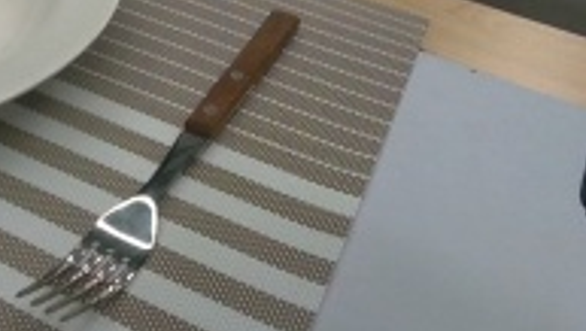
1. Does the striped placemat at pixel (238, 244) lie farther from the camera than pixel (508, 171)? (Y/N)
N
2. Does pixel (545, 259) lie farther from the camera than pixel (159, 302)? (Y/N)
Y
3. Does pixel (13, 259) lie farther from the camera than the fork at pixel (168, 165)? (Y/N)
N
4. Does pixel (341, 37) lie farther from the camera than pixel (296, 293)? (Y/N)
Y
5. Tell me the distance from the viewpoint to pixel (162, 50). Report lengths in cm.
31.7 cm
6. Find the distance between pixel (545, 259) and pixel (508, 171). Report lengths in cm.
4.5 cm
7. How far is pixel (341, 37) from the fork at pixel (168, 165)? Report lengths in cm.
13.2 cm
